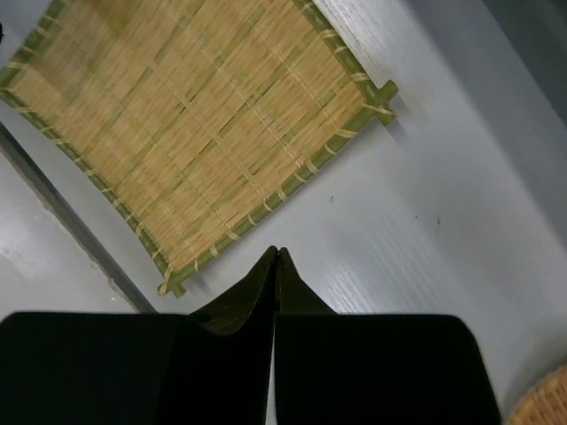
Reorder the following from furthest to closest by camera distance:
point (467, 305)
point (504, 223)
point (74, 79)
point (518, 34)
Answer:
point (74, 79)
point (467, 305)
point (504, 223)
point (518, 34)

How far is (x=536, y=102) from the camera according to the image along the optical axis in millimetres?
192

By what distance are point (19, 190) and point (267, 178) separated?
0.766ft

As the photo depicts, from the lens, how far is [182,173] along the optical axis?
0.263 m

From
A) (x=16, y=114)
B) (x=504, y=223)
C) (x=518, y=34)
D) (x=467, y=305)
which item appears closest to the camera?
(x=518, y=34)

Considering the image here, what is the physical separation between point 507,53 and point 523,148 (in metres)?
0.054

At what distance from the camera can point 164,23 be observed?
0.233 meters

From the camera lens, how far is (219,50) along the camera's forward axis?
0.228 metres

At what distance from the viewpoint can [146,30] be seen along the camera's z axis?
237 mm

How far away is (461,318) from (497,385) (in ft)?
0.199

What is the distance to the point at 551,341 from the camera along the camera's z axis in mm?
229

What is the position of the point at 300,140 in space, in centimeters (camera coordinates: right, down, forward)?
(0.6, -4.6, 23.0)

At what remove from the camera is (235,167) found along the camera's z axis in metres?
0.251

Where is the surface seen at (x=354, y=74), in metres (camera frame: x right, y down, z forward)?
(0.038, -0.081, 0.207)

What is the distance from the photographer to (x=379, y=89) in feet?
0.673

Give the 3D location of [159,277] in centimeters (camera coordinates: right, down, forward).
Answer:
(-11.5, 5.9, 30.2)

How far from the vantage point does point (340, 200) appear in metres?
0.239

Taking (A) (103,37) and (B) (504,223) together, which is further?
(A) (103,37)

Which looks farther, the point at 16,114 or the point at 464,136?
the point at 16,114

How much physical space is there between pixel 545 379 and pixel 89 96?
37.5cm

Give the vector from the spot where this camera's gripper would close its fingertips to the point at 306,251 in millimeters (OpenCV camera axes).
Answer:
(17, 11, 108)

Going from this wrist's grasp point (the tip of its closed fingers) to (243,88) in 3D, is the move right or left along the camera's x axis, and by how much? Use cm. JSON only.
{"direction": "left", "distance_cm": 2.6}

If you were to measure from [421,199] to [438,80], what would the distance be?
0.239ft

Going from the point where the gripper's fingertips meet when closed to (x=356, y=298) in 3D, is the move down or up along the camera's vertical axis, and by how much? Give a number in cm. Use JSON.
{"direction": "down", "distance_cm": 4.7}

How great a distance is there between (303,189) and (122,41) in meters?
0.165

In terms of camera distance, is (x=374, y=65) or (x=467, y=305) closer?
(x=374, y=65)

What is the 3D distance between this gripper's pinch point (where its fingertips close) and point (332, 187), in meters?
0.101
